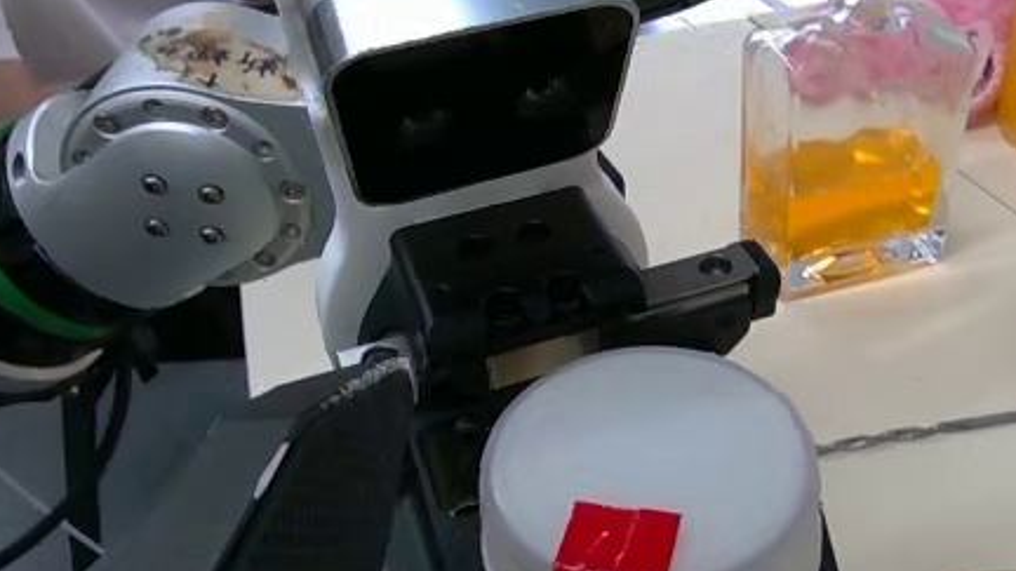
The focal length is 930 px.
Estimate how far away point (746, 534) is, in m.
0.086
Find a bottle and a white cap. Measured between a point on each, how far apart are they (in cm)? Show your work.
Bottle: pixel (652, 527), depth ~ 8.7 cm
White cap: pixel (636, 452), depth ~ 9.5 cm
Difference across the image ~ 0.6 cm
Depth difference = 9.5 - 8.7 = 0.8 cm
Total distance = sqrt(difference across the image**2 + depth difference**2) = sqrt(0.6**2 + 0.8**2) = 1.0 cm
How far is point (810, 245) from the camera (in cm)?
42.9
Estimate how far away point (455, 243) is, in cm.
14.1
